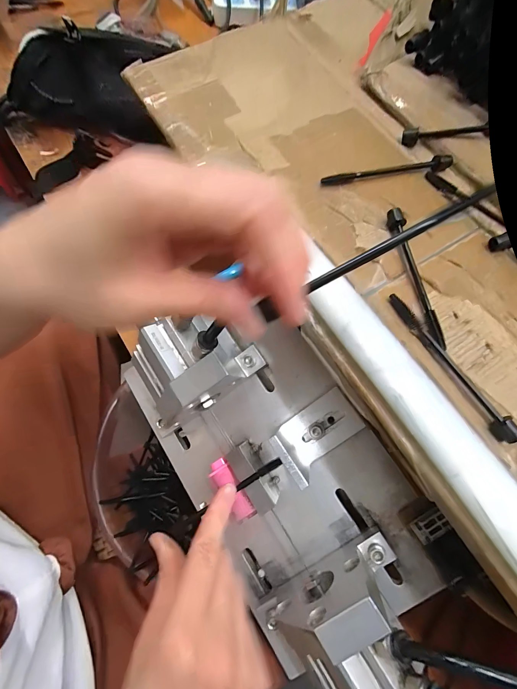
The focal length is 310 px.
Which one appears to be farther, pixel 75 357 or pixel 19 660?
pixel 75 357

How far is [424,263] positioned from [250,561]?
25.9 cm

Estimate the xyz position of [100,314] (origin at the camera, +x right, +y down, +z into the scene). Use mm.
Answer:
(-61, -12, 118)

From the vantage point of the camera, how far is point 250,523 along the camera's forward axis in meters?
0.25

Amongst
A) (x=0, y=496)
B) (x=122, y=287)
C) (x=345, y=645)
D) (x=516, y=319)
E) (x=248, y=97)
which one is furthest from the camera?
(x=0, y=496)

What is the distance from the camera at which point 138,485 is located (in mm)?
442

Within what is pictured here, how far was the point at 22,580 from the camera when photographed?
27.3 cm

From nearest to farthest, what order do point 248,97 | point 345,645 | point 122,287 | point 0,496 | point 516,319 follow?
point 122,287 < point 345,645 < point 516,319 < point 248,97 < point 0,496

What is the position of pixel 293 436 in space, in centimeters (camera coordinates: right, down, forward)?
(2.8, 7.4, 24.7)

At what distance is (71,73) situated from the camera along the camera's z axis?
359mm

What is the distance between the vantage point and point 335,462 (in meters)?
0.24

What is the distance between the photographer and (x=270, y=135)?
9.40 inches

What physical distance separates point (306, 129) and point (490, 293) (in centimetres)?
18.3

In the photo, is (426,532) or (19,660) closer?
(426,532)

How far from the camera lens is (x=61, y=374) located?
1.279 feet

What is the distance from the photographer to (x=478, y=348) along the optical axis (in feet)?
0.61

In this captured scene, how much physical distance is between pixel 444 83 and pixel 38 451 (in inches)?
22.13

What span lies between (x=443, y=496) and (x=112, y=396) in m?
0.42

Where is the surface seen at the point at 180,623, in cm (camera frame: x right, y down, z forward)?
(-3.8, 13.6, 14.9)

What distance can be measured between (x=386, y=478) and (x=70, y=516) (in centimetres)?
38.3

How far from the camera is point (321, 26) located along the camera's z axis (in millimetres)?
286

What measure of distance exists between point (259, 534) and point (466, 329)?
8.44 inches
